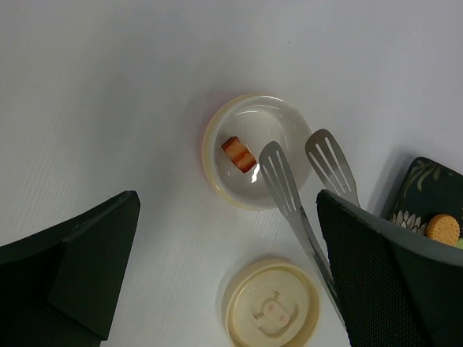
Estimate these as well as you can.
how far is the black floral plate located at [434, 189] off the gripper centerline, left or right? (in cm) -> 27.4 right
I need to center on the cream round lid located at [272, 297]. Shift left or right? -> right
the depth at the black floral plate located at [434, 189]? (in cm) Leave out the unit. -> 40.0
How far into the scene is the cream round lid located at [272, 297], counting from the camera? (in cm) Leave out the unit. -> 35.5
